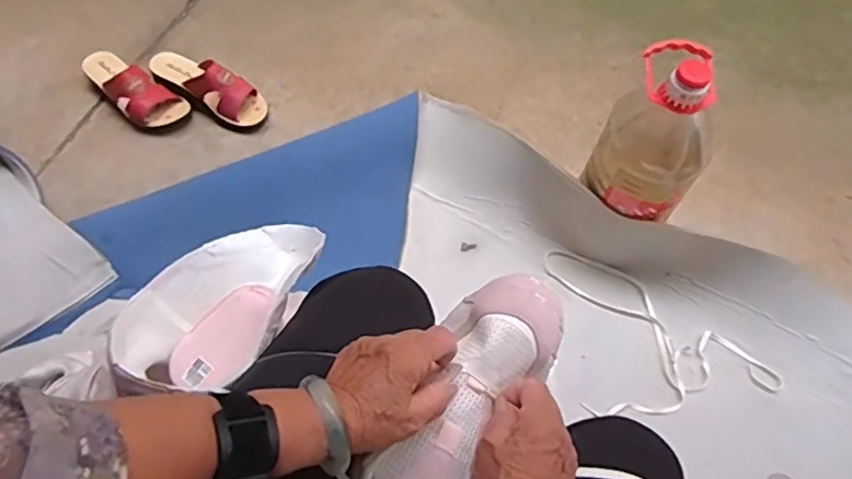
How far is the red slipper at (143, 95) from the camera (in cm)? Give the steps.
Edges: (85, 57), (175, 123)
Actual size across the line of sight ≈ 19.9 cm
Size in the image = √((175 − 85)² + (123 − 57)²) = 112 px
Focal length ≈ 620 px
Depth = focal length × actual size / size in the image = 620 × 19.9 / 112 = 110.2 cm
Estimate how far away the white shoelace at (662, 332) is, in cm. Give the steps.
Edges: (556, 250), (774, 394)
Actual size across the line of sight ≈ 40.2 cm
Size in the image = √((774 − 556)² + (394 − 250)²) = 261 px
Depth = focal length × actual size / size in the image = 620 × 40.2 / 261 = 95.5 cm
